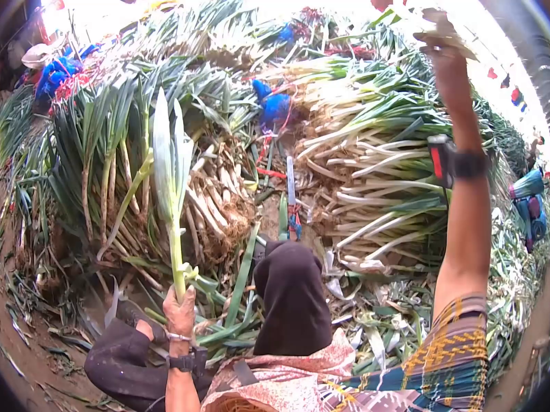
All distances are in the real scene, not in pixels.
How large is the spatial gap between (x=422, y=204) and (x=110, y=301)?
1.400m

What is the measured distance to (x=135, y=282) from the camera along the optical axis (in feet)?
2.176

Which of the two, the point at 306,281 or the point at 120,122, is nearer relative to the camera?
the point at 306,281

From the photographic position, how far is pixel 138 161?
0.638 meters

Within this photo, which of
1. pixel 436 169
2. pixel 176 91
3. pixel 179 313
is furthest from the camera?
pixel 176 91

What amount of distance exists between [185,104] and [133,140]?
25.2cm

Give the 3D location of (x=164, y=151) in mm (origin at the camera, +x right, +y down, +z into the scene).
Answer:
(-278, -136, 470)

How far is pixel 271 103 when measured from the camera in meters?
1.034

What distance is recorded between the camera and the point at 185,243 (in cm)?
77.6

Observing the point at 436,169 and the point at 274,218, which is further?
the point at 274,218

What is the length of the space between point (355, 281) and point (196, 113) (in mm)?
995

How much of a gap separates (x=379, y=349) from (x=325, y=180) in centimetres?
79.2

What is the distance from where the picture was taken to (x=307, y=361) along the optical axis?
1.061 ft

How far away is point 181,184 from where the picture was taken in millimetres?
478

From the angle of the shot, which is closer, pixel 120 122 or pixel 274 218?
pixel 120 122

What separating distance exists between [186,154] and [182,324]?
41.7 cm

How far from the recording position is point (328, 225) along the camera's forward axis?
875 mm

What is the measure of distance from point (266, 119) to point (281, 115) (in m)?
0.079

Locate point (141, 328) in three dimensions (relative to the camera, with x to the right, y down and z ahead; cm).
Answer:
(-45.4, 42.3, 52.6)

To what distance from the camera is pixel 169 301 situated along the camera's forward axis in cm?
34.8

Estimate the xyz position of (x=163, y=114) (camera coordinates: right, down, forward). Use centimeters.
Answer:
(-33.5, -27.3, 52.8)

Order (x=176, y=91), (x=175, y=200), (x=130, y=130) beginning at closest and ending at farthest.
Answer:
(x=175, y=200)
(x=130, y=130)
(x=176, y=91)

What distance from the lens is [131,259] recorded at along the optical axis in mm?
648
